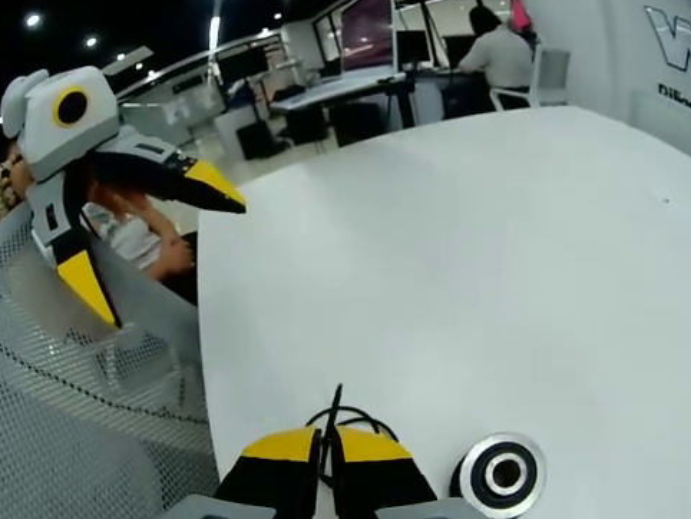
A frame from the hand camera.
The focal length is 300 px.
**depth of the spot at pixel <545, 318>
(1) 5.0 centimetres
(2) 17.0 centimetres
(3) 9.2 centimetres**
2

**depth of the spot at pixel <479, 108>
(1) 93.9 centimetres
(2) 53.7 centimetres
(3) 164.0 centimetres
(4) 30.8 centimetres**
3

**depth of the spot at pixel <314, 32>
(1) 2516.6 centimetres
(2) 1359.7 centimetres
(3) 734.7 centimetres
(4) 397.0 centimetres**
4

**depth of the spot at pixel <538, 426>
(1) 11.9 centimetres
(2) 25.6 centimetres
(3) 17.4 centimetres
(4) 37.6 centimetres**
1

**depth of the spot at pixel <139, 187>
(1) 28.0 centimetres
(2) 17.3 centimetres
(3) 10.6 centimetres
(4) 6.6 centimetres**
2

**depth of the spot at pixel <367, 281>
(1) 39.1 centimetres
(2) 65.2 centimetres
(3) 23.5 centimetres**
3

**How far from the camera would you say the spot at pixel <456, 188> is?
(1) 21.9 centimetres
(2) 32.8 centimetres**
2

